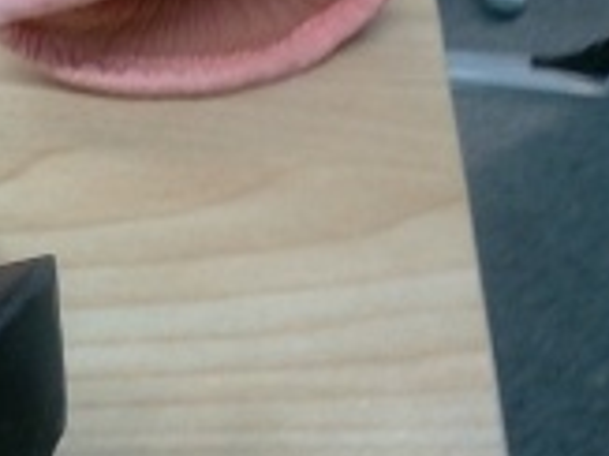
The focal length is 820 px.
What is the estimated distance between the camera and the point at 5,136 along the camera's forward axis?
18.4 centimetres

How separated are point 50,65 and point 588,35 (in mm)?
1390

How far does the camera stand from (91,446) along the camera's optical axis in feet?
0.430

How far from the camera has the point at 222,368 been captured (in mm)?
143

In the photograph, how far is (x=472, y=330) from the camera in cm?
15.3

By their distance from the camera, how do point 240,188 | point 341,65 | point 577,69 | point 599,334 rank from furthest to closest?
point 577,69
point 599,334
point 341,65
point 240,188

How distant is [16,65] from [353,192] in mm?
92

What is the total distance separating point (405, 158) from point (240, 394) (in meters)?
0.074

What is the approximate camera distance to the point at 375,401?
0.464 feet

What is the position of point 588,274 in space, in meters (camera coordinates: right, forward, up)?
(0.362, 1.037, -0.060)

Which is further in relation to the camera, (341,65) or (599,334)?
(599,334)

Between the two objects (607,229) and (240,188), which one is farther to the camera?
(607,229)

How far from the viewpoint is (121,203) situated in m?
0.171

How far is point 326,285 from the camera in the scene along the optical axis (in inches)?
6.26

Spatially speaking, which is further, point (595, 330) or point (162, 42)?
point (595, 330)

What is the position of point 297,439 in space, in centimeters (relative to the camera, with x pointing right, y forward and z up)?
(-0.1, 13.5, -3.5)

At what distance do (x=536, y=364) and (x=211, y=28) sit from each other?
2.683 feet

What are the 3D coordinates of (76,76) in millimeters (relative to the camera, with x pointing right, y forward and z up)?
(-53, 191, 35)

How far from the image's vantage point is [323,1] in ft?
0.701

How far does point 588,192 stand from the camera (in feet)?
3.772

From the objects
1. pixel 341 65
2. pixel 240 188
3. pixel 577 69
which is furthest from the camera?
pixel 577 69

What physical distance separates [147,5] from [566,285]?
0.908 m

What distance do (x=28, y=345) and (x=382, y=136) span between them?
0.124 meters
